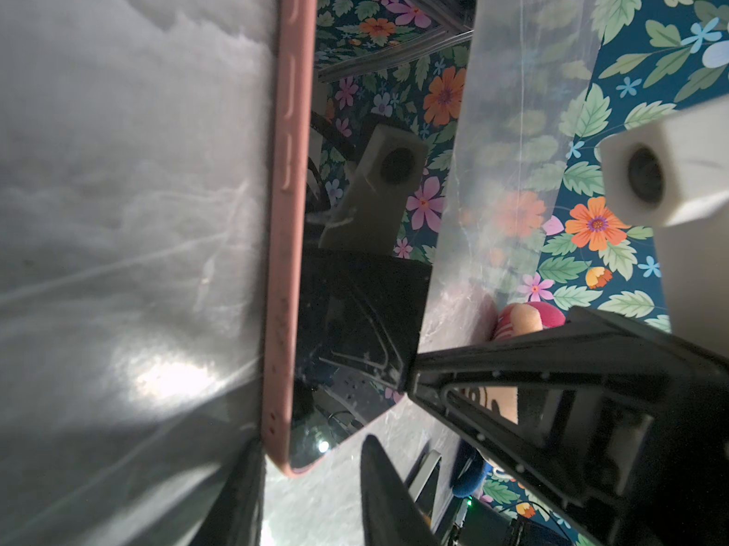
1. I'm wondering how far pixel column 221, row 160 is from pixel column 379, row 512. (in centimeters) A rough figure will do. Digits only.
8
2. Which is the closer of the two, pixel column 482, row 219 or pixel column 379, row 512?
pixel column 379, row 512
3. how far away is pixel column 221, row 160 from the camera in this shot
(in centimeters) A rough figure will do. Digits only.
6
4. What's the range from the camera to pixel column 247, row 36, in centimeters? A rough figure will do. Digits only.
6
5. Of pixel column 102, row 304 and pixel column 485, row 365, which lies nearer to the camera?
pixel column 102, row 304
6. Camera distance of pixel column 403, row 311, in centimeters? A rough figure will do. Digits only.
13
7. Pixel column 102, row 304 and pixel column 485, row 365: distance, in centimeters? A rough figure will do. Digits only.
12
